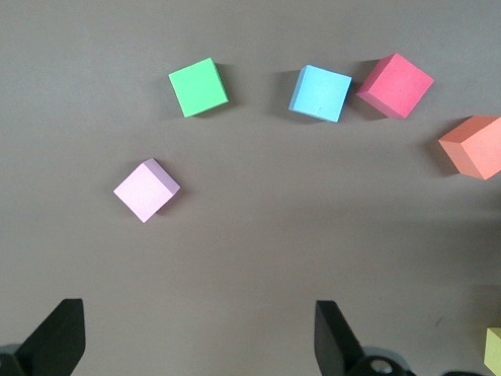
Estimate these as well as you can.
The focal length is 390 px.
**Question:** Shove the green block seen at (196, 83) away from the pink cube seen at (397, 84): does it go left or right in this picture?
**Answer:** left

**Question:** If a horizontal line sweeps up the photo from its bottom edge, which would it touch first, the pink cube seen at (397, 84) or the orange block seen at (482, 147)?
**Answer:** the orange block

**Question:** With image x growing to the right, if the target is the orange block seen at (482, 147) and the gripper is at the pink cube seen at (397, 84), is the error (target x minus gripper x) positive or negative?
**Answer:** positive

**Question:** From the camera's view, to catch the orange block seen at (482, 147) before it topples sideways into the green block seen at (196, 83), put the support on its left or right side?
**Answer:** left

